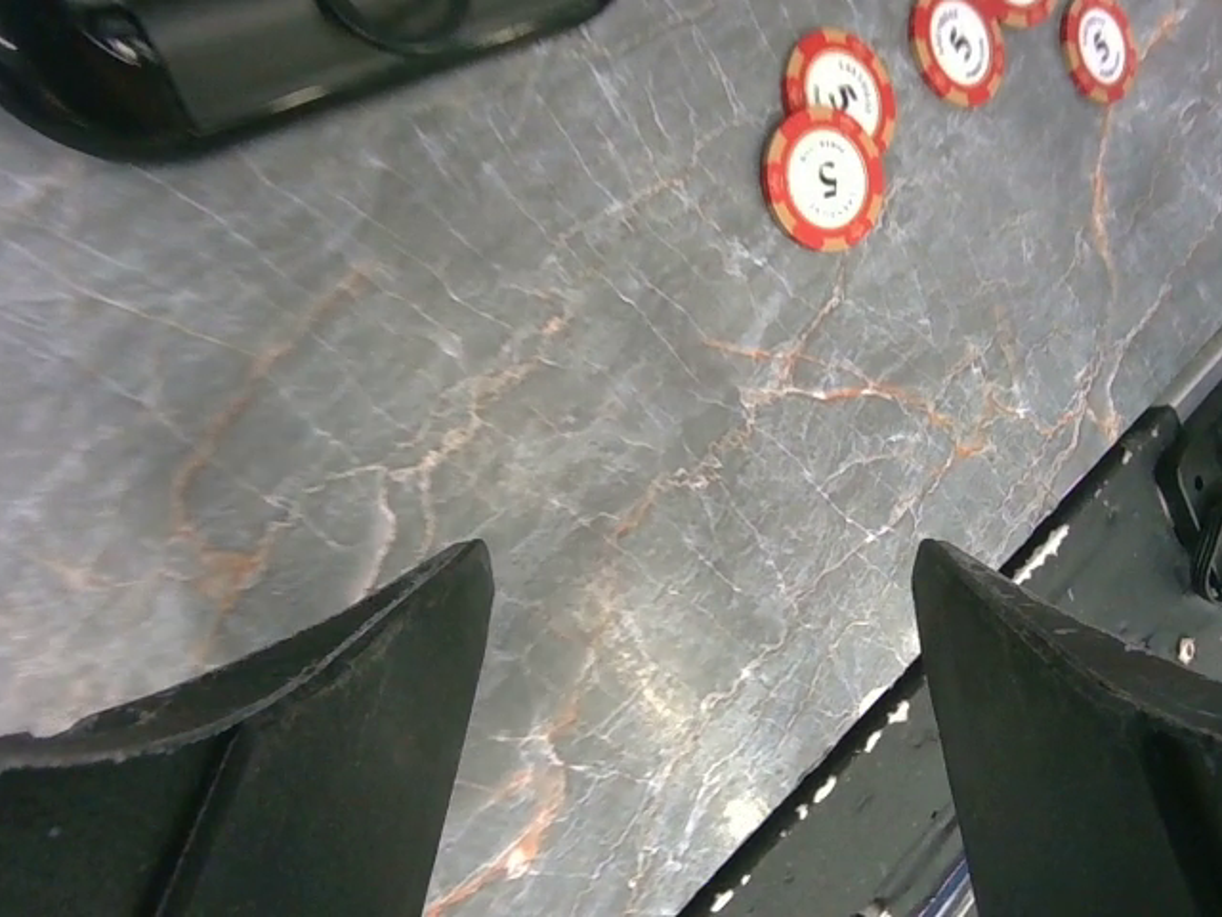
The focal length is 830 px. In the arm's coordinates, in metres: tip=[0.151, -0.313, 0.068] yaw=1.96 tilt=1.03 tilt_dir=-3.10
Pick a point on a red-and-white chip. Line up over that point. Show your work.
Red-and-white chip: pixel (825, 161)
Going straight down, the gripper lands at: (582, 551)
Gap right in the image ≈ 0.067 m
Gap up in the image ≈ 0.106 m
Image right, in the arm's axes = (cos(yaw), sin(yaw)) = (cos(1.96), sin(1.96)) = (-0.379, 0.925)
Image up, in the arm's axes = (-sin(yaw), cos(yaw)) = (-0.925, -0.379)
Move = gap right · image right + gap up · image up = 0.067 · (-0.379, 0.925) + 0.106 · (-0.925, -0.379) = (-0.123, 0.022) m
New position = tip + move = (0.151, -0.313) + (-0.123, 0.022) = (0.028, -0.291) m
Distance to move = √((-0.123)² + 0.022²) = 0.125 m
Lined up to begin with (within 0.02 m)? 0.125 ≥ 0.02, so no
